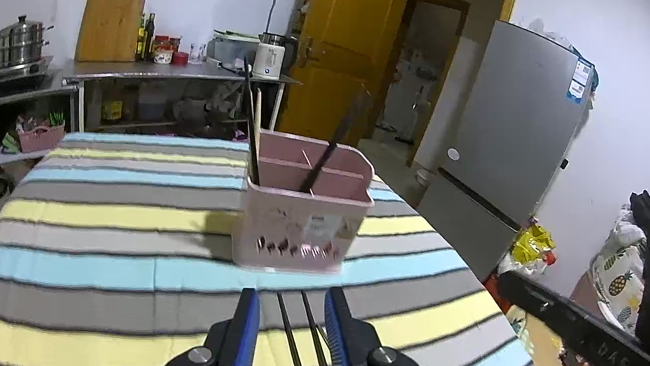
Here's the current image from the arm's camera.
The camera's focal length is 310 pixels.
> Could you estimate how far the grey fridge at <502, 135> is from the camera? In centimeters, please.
99.3 centimeters
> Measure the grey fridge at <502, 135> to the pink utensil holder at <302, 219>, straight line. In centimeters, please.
112.8 centimeters
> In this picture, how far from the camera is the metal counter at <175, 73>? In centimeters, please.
114.2 centimeters
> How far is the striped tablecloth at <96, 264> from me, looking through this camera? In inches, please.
11.5 inches
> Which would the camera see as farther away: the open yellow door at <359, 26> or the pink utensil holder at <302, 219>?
the open yellow door
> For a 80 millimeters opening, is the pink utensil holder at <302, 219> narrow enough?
no
